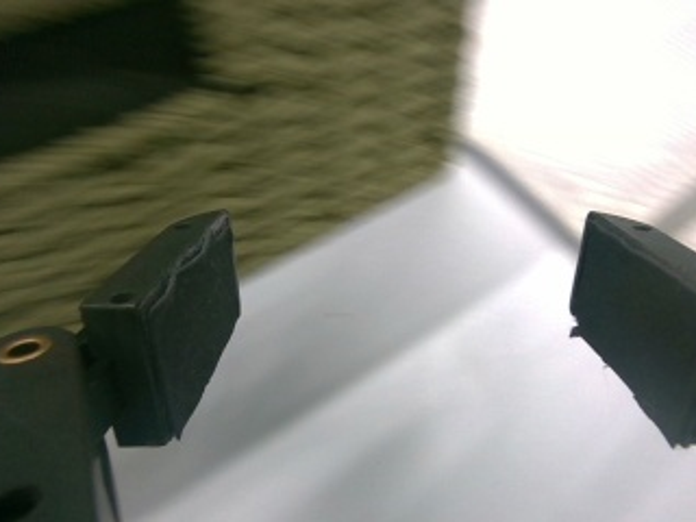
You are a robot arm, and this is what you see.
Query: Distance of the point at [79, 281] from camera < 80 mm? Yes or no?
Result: No
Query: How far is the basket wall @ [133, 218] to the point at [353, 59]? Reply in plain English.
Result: The actual distance between the basket wall @ [133, 218] and the point at [353, 59] is close to 78 mm.
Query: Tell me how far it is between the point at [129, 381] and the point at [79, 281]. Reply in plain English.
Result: Measured in 3D, the distance from the point at [129, 381] to the point at [79, 281] is 77 mm.
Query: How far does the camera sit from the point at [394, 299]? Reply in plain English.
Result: In camera coordinates, the point at [394, 299] has a depth of 167 mm.
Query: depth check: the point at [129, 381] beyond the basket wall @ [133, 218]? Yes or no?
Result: No
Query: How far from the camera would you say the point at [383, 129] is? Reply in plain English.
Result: The point at [383, 129] sits 168 mm from the camera.
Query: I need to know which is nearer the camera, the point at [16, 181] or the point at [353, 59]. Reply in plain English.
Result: Comparing how far the point at [16, 181] and the point at [353, 59] are from the camera, the nearer is the point at [16, 181].
